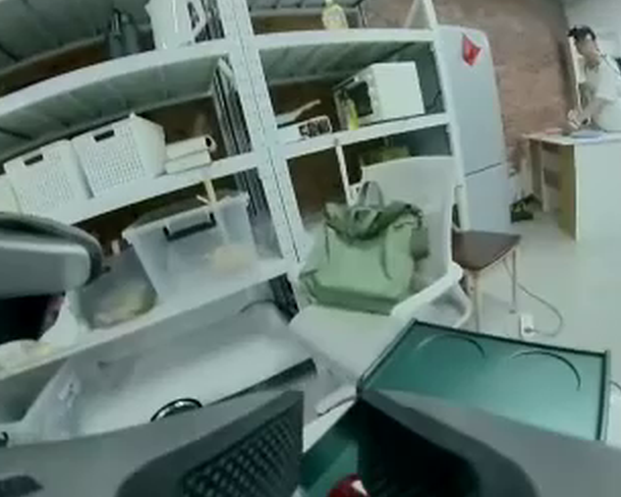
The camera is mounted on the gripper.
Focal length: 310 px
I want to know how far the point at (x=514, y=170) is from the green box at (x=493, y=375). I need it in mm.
2893 mm
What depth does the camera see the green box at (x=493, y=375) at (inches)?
11.0 in
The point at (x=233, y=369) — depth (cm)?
129.5 cm
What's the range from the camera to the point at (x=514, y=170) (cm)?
246.1 cm
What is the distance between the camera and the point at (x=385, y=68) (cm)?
120.2 cm
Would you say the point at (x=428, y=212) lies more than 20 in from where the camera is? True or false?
True
